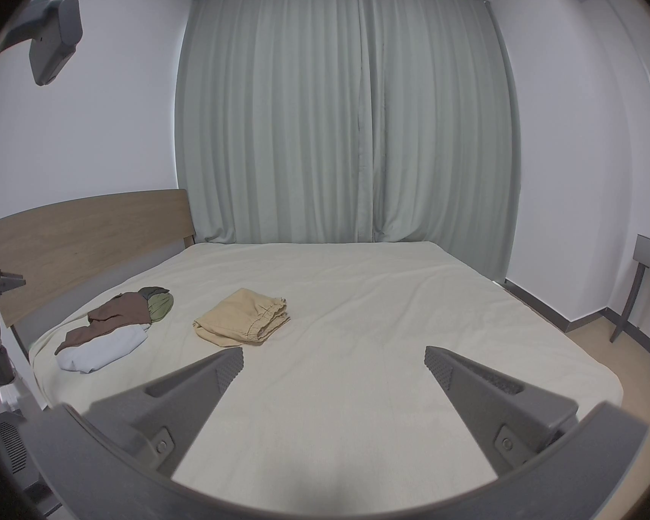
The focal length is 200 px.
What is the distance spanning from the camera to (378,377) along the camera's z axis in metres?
0.380

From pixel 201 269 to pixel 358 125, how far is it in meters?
1.361

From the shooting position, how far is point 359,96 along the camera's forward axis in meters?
1.093

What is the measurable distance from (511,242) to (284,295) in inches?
72.33

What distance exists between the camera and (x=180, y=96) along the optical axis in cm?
106.1

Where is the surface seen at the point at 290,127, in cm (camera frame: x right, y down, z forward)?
(-24.8, -92.2, 120.3)

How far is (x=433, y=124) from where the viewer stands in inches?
42.76

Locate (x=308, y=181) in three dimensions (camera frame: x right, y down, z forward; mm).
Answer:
(-119, -557, 1349)

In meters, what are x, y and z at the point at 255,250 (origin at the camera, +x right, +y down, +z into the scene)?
(-0.479, -0.063, 1.324)

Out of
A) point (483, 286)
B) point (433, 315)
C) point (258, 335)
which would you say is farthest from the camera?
point (483, 286)

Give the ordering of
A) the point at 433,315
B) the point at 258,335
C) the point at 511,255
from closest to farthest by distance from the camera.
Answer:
1. the point at 258,335
2. the point at 433,315
3. the point at 511,255

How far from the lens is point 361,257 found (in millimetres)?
1139

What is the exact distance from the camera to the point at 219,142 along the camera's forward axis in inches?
49.66

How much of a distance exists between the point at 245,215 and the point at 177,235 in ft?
1.853

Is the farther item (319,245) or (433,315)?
(319,245)

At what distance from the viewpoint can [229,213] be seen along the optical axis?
1475 mm

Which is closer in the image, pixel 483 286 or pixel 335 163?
pixel 483 286

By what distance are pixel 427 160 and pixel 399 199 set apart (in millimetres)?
348

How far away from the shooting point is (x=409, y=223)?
136.1 centimetres

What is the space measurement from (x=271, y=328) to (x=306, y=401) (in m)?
0.244

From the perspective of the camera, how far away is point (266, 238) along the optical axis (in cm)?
151.5

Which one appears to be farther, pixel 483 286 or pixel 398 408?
pixel 483 286

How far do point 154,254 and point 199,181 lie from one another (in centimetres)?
65.8
